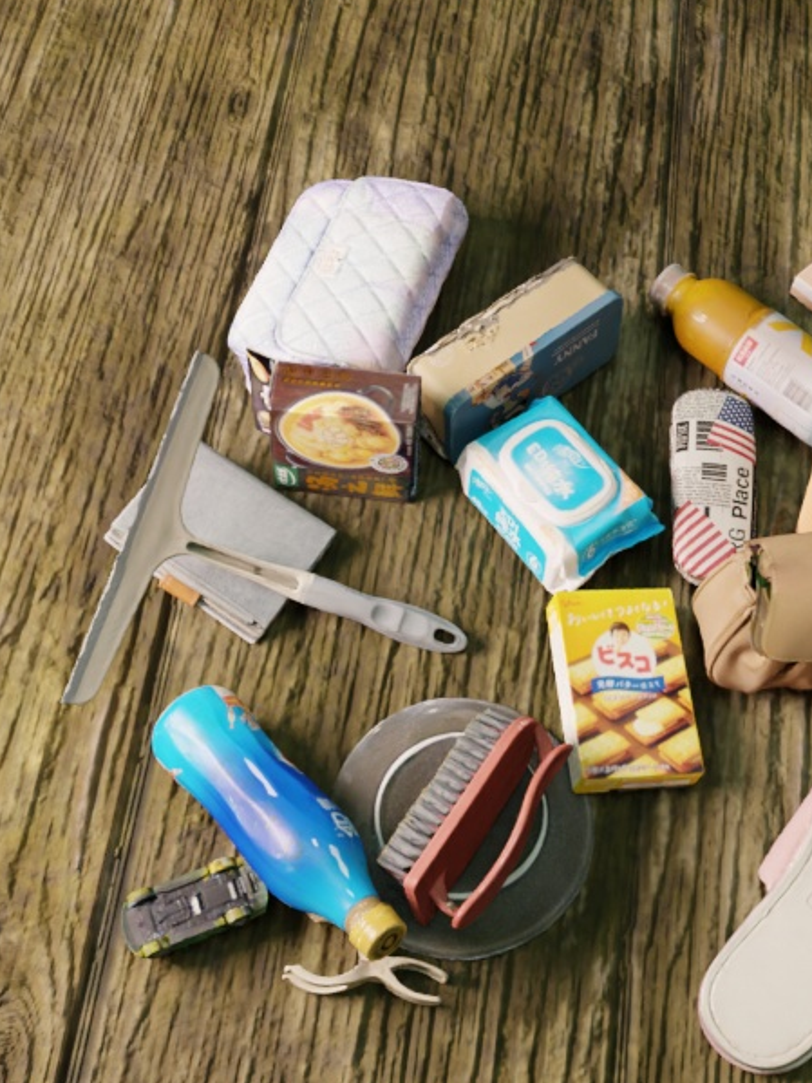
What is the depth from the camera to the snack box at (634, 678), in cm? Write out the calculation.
Edges: (610, 589), (639, 789)
Real span across the line of sight ≈ 13.8 cm
Span in the image = √((639 − 610)² + (789 − 589)²) = 202 px
Focal length ≈ 1660 px
Distance = focal length × real span ÷ span in the image = 1660 × 13.8 ÷ 202 = 113.4 cm
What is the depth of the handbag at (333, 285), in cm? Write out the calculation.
Edges: (244, 371), (461, 201)
Real span across the line of sight ≈ 20.8 cm
Span in the image = √((461 − 244)² + (371 − 201)²) = 276 px
Distance = focal length × real span ÷ span in the image = 1660 × 20.8 ÷ 276 = 125.1 cm
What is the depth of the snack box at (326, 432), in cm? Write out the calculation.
Edges: (253, 408), (419, 408)
Real span across the line of sight ≈ 11.8 cm
Span in the image = 419 − 253 = 166 px
Distance = focal length × real span ÷ span in the image = 1660 × 11.8 ÷ 166 = 118.0 cm
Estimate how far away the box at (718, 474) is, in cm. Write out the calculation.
Edges: (700, 389), (700, 583)
Real span across the line of sight ≈ 14.5 cm
Span in the image = 583 − 389 = 194 px
Distance = focal length × real span ÷ span in the image = 1660 × 14.5 ÷ 194 = 124.1 cm
